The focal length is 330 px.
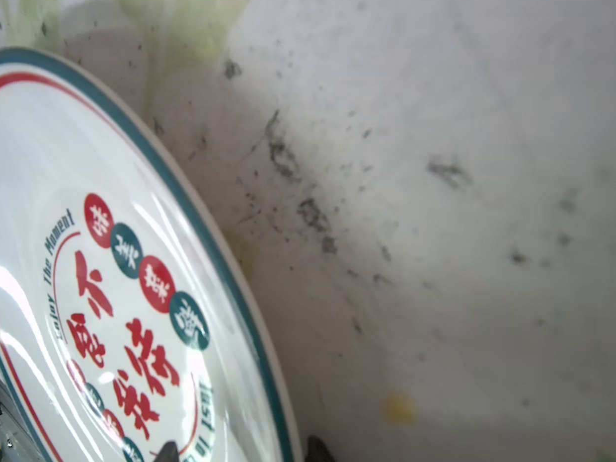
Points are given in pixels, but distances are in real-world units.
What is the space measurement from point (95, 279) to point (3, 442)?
37.8 centimetres

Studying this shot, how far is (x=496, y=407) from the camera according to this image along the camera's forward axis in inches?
2.69

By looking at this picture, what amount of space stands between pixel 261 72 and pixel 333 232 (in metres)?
0.036

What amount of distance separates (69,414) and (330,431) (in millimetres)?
162

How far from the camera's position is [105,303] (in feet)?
0.390

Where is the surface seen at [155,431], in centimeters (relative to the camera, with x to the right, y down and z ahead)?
(-6.3, 7.8, 12.2)

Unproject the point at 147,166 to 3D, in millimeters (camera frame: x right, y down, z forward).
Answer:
(-35, -13, 69)

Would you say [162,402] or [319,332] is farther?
[162,402]

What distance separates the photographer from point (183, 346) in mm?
101

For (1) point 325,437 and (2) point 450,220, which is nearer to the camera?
(2) point 450,220

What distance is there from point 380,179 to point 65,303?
0.147 meters

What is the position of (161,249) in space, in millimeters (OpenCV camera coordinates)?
(-44, 5, 94)

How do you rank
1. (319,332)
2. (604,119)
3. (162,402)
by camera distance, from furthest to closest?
(162,402) → (319,332) → (604,119)

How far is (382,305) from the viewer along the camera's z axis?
0.244ft

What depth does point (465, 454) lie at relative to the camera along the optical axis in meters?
0.073

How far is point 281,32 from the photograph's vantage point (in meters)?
0.073

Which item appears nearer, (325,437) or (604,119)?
(604,119)

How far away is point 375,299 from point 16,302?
7.61 inches

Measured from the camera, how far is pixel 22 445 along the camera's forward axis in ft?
0.863

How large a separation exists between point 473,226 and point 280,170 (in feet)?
0.129

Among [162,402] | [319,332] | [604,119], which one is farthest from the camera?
[162,402]

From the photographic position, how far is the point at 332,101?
0.232 ft

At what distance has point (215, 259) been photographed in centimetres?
6.5
